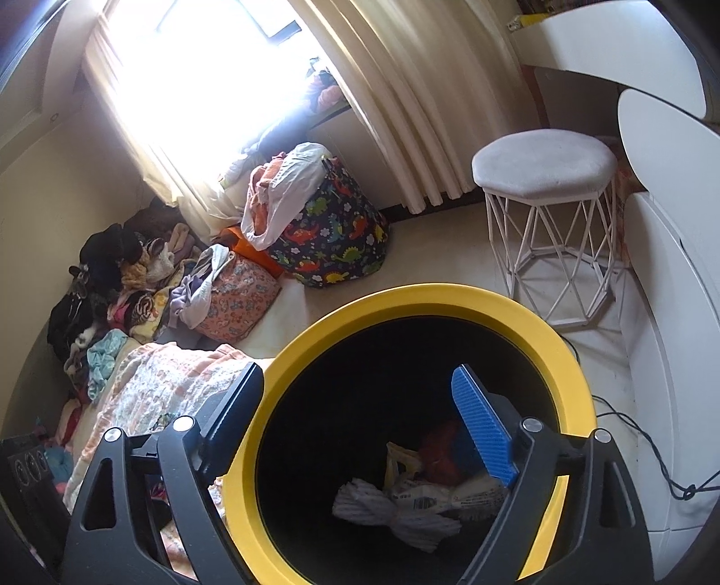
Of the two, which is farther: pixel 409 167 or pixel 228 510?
pixel 409 167

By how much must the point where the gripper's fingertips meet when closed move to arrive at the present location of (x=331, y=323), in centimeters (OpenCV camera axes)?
(-2.6, -1.0, 13.0)

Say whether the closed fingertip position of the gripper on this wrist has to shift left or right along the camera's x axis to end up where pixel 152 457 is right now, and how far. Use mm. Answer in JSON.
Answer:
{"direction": "left", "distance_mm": 63}

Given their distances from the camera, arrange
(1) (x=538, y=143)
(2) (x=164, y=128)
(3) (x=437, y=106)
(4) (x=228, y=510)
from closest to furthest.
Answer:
1. (4) (x=228, y=510)
2. (1) (x=538, y=143)
3. (3) (x=437, y=106)
4. (2) (x=164, y=128)

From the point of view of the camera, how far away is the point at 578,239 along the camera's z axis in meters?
0.710

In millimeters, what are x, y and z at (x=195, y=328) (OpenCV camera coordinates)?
(-883, 182, 1314)

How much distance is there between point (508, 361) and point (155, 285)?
1.903m

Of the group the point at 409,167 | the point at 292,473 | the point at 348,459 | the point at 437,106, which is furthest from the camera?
the point at 409,167

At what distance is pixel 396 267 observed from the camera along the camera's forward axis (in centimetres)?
116.1

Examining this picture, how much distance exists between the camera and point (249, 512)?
14.8 cm

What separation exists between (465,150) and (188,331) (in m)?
1.723

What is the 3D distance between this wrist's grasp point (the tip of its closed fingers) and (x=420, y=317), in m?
0.118

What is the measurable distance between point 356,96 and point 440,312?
957mm

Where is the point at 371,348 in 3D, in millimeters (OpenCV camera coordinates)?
(13, 51, 259)

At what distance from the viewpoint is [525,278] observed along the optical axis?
774 millimetres

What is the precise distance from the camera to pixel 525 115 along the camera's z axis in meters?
0.725

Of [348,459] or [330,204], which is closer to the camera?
[348,459]

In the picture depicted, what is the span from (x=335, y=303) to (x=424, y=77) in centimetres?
100.8

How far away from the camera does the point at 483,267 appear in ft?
3.000

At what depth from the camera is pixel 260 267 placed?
1545 millimetres

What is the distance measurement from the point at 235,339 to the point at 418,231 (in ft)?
3.607

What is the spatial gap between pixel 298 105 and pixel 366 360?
4.187 feet

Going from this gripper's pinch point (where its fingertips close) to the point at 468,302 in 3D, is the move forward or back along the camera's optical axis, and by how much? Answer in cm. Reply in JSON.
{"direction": "forward", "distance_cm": 7.2}

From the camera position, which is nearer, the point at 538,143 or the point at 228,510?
the point at 228,510

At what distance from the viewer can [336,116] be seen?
1048 mm

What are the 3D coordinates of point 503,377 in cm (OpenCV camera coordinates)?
(11.7, 6.6, 19.4)

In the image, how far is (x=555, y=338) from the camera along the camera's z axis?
5.40 inches
